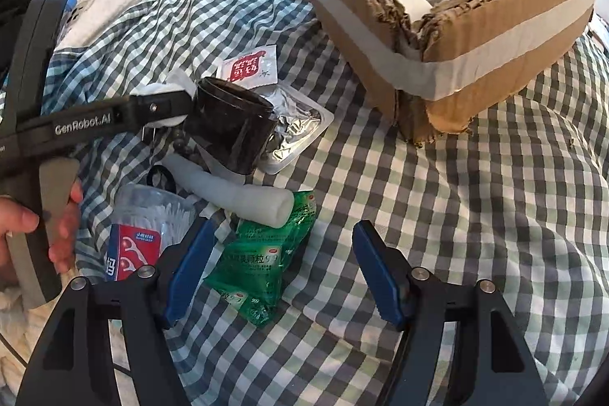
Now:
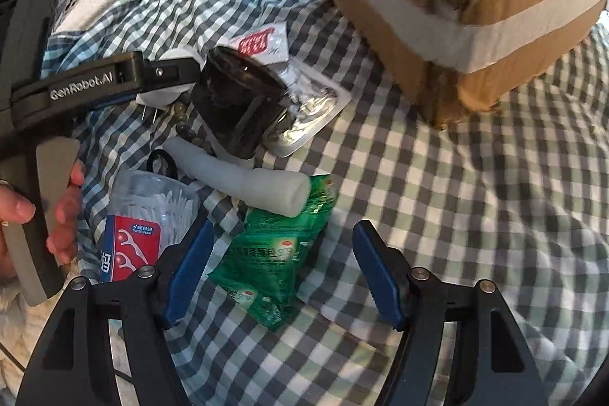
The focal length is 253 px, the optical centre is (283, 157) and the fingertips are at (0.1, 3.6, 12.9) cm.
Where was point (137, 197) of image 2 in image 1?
[138, 207]
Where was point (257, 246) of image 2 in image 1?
[247, 253]
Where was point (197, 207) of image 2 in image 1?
[194, 218]
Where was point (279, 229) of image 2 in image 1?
[266, 238]
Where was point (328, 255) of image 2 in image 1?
[311, 262]
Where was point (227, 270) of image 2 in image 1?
[221, 275]
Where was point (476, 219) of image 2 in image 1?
[449, 231]
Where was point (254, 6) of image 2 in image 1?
[247, 28]
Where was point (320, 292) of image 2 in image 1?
[303, 295]
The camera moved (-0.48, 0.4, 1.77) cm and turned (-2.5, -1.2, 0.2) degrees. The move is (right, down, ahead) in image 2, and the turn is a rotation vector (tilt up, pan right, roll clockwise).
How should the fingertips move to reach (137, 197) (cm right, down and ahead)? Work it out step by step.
Match in image 1: (138, 207)
Lens distortion: too large to triangulate
Depth by eye ≈ 12.7 cm
Right of the camera ≈ -8.4 cm
Down from the camera ≈ 2.3 cm
Offset = (right, down, depth) - fingertips = (-8.4, 2.3, 12.7) - (0.1, 3.6, 12.9) = (-8.5, -1.3, -0.2) cm
Between the fingers? no
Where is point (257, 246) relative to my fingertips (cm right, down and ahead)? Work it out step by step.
Match in image 1: (247, 253)
Lens distortion: small
Without the rotation = (247, 253) rotated by (2.5, 1.2, -0.2) degrees = (253, 240)
Disparity in y = 240 - 246 = -6 px, too small to triangulate
Depth by eye ≈ 13.1 cm
Right of the camera ≈ -1.4 cm
Down from the camera ≈ 4.9 cm
Offset = (right, down, depth) - fingertips = (-1.4, 4.9, 13.1) - (0.1, 3.6, 12.9) = (-1.5, 1.3, 0.2) cm
Between the fingers? maybe
